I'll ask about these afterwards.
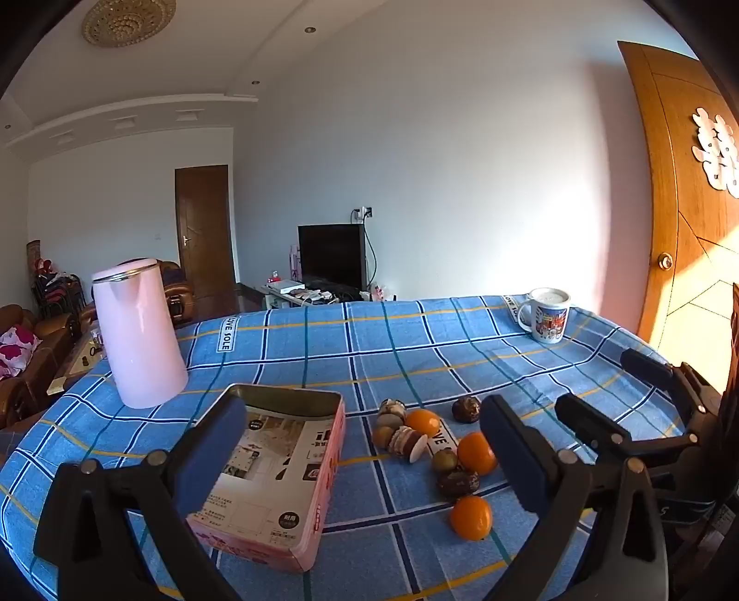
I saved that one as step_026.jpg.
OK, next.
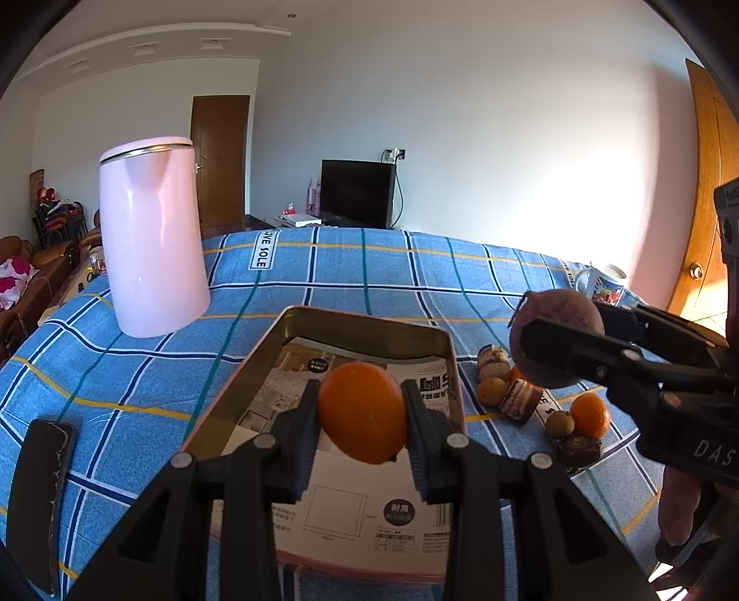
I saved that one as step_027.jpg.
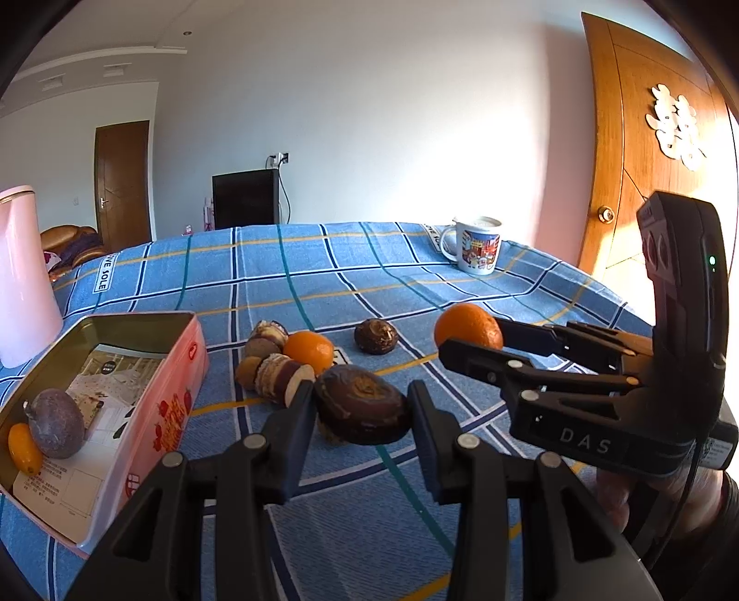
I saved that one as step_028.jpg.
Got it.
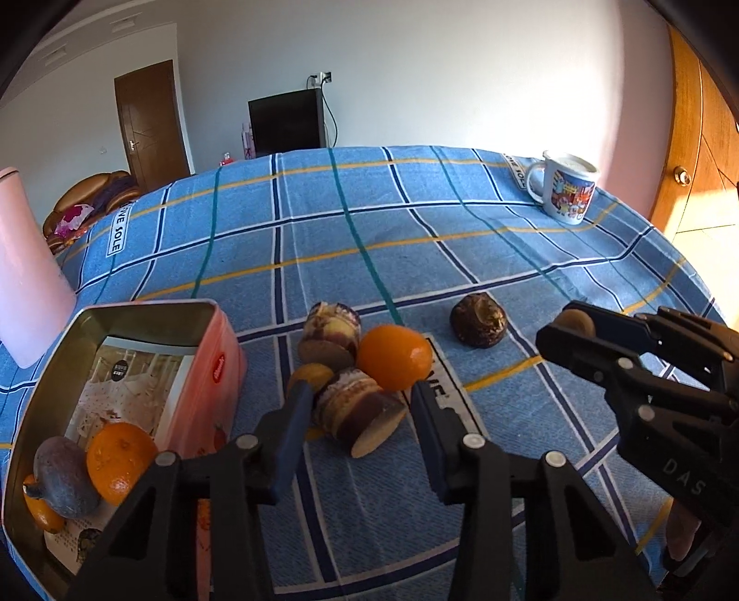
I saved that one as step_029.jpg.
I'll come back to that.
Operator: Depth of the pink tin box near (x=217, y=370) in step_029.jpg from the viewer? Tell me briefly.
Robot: I'd estimate 126 mm.
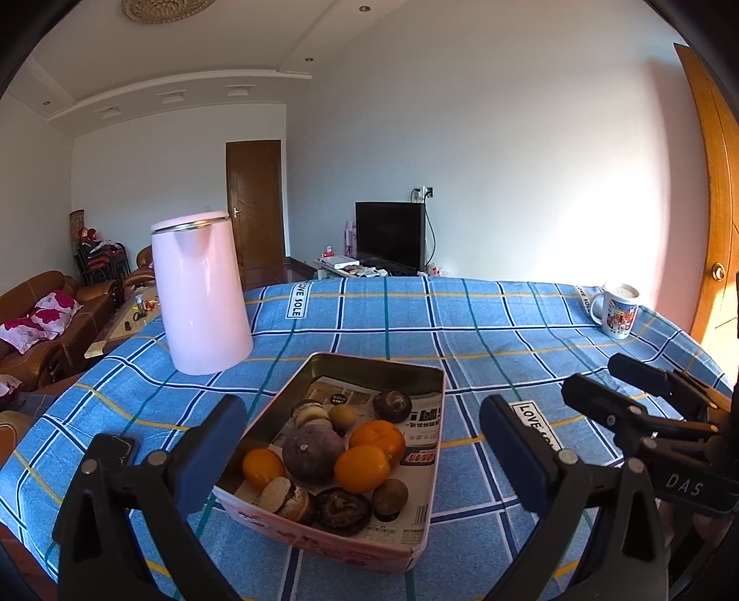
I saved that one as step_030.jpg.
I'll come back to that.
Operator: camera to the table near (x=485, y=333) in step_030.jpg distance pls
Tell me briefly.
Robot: I'd say 446 mm.
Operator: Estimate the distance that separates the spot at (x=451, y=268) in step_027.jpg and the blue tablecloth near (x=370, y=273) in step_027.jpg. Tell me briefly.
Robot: I'd say 142 mm.
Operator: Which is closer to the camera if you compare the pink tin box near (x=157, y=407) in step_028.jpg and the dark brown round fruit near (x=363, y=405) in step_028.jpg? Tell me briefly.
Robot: The dark brown round fruit is closer.
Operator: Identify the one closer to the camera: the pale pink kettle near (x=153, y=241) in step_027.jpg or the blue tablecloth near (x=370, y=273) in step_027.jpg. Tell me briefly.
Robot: The pale pink kettle sits closer.
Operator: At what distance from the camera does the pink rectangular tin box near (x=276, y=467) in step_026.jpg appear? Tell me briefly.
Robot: 256 mm from the camera.
